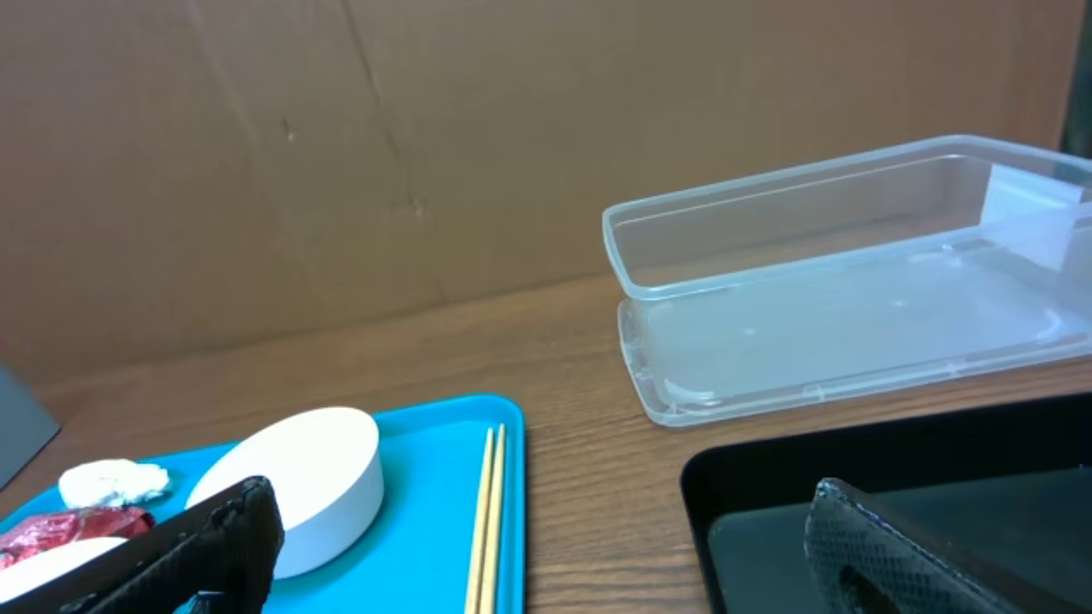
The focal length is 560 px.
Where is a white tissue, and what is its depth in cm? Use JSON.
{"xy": [115, 483], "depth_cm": 41.7}
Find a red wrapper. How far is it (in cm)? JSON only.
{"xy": [43, 531], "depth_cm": 38.6}
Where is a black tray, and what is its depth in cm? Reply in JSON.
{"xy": [1026, 440], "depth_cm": 28.0}
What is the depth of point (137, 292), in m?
0.650
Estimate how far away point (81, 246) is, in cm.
62.4
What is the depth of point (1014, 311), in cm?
35.7
